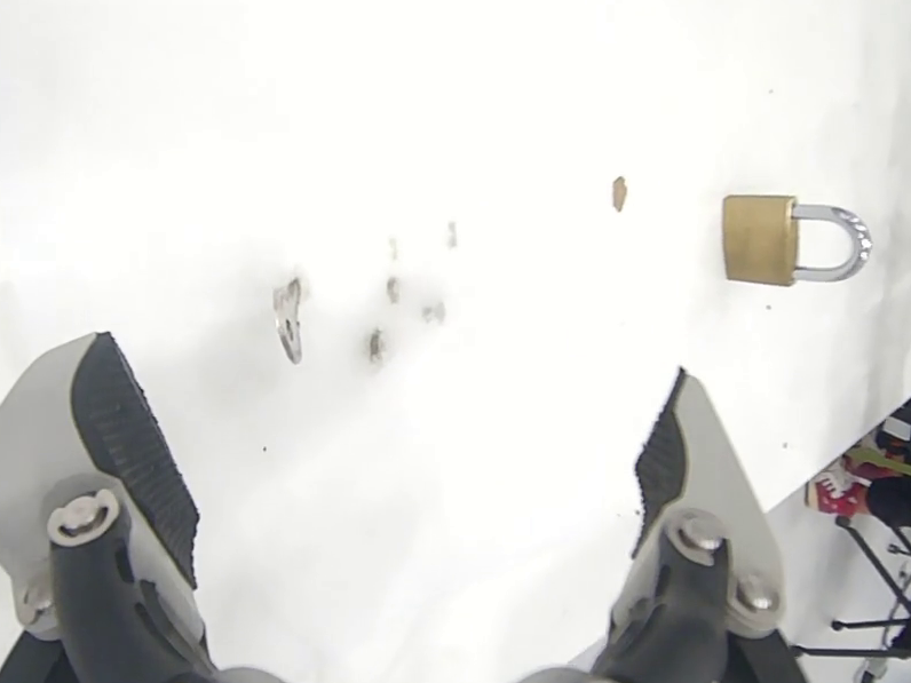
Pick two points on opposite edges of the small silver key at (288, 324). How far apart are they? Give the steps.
Real size ≈ 2.3 cm
Edges: (288, 282), (288, 358)
Size in the image = 358 − 282 = 76 px
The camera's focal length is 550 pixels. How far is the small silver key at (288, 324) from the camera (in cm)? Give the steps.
Depth = focal length × real size / size in the image = 550 × 2.3 / 76 = 16.6 cm
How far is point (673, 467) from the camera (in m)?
0.103
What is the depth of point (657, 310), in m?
0.266
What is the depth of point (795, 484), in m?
0.410
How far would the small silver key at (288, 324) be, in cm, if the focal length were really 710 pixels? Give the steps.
Depth = focal length × real size / size in the image = 710 × 2.3 / 76 = 21.5 cm
